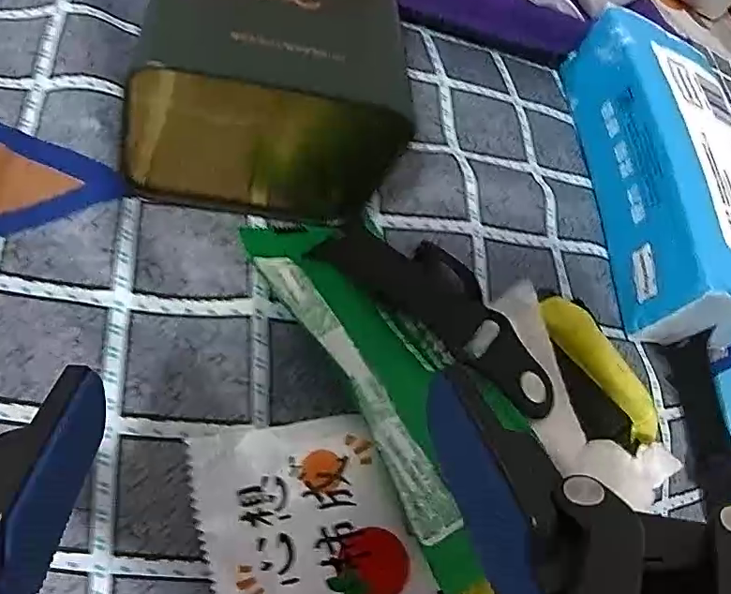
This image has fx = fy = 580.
Operator: Depth difference? the spot at pixel (505, 7) vs. the spot at pixel (190, 132). Report lengths in cm. Just the number.
Robot: 10.1
Operator: Length of the straight line joining the spot at pixel (190, 132) and the spot at pixel (72, 410)? Report lengths in cm. Just the number.
Robot: 8.6
Operator: How far is the spot at pixel (378, 321) located from the spot at pixel (178, 319)? Report lengths in cm. Just the number.
Robot: 6.0
Operator: Say the depth of the spot at pixel (688, 300). Report lengths in cm. Just the number.
Robot: 20.0
Operator: what depth is the spot at pixel (72, 410) at
Report lengths in cm. Just the number.
Robot: 9.6
Operator: Give the depth of the spot at pixel (2, 216) relative to the camera. Report lengths in cm. Just the number.
Robot: 15.1
Operator: Can you tell how far the spot at pixel (178, 319) is from the camera? Report lengths in cm. Just the number.
Robot: 16.4
Operator: Find the depth of the spot at pixel (378, 321). Report lengths in cm. Just the number.
Robot: 17.4
